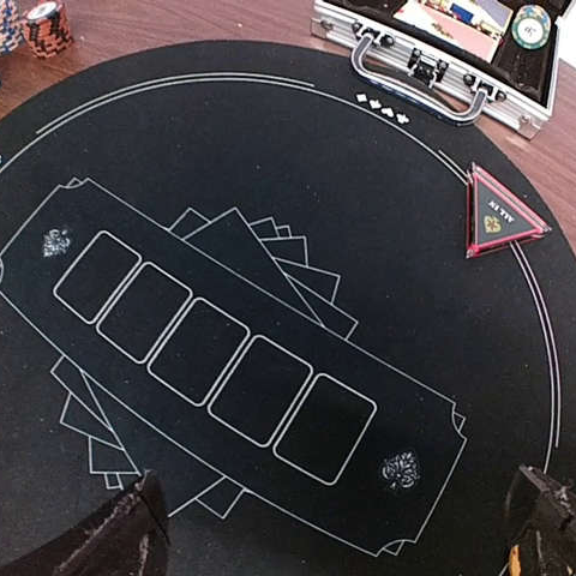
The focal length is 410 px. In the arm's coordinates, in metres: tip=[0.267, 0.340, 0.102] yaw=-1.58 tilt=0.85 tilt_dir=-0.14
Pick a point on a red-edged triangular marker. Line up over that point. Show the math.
Red-edged triangular marker: pixel (501, 221)
Going straight down, the gripper lands at: (312, 483)
Error right in the image ≈ 0.117 m
Error up in the image ≈ 0.147 m
Image right, in the arm's axes = (cos(yaw), sin(yaw)) = (cos(-1.58), sin(-1.58)) = (-0.009, -1.000)
Image up, in the arm's axes = (-sin(yaw), cos(yaw)) = (1.000, -0.009)
Move = error right × image right + error up × image up = 0.117 × (-0.009, -1.000) + 0.147 × (1.000, -0.009) = (0.146, -0.118) m
New position = tip + move = (0.267, 0.340) + (0.146, -0.118) = (0.413, 0.222) m
Length of the move = √(0.146² + (-0.118)²) = 0.188 m
Lined up to begin with (within 0.02 m)? 0.188 ≥ 0.02, so no
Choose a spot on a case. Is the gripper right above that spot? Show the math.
Case: pixel (511, 89)
Going straight down, the gripper lands at: (312, 483)
Error right in the image ≈ 0.143 m
Error up in the image ≈ 0.252 m
Image right, in the arm's axes = (cos(yaw), sin(yaw)) = (cos(-1.58), sin(-1.58)) = (-0.009, -1.000)
Image up, in the arm's axes = (-sin(yaw), cos(yaw)) = (1.000, -0.009)
Move = error right × image right + error up × image up = 0.143 × (-0.009, -1.000) + 0.252 × (1.000, -0.009) = (0.251, -0.145) m
New position = tip + move = (0.267, 0.340) + (0.251, -0.145) = (0.518, 0.195) m
Length of the move = √(0.251² + (-0.145)²) = 0.290 m
Lined up (within 0.02 m)? 0.290 ≥ 0.02, so no
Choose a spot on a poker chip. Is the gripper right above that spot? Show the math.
Poker chip: pixel (533, 24)
Going straight down, the gripper lands at: (312, 483)
Error right in the image ≈ 0.215 m
Error up in the image ≈ 0.386 m
Image right, in the arm's axes = (cos(yaw), sin(yaw)) = (cos(-1.58), sin(-1.58)) = (-0.009, -1.000)
Image up, in the arm's axes = (-sin(yaw), cos(yaw)) = (1.000, -0.009)
Move = error right × image right + error up × image up = 0.215 × (-0.009, -1.000) + 0.386 × (1.000, -0.009) = (0.384, -0.218) m
New position = tip + move = (0.267, 0.340) + (0.384, -0.218) = (0.651, 0.122) m
Length of the move = √(0.384² + (-0.218)²) = 0.442 m
Lined up (within 0.02 m)? 0.442 ≥ 0.02, so no
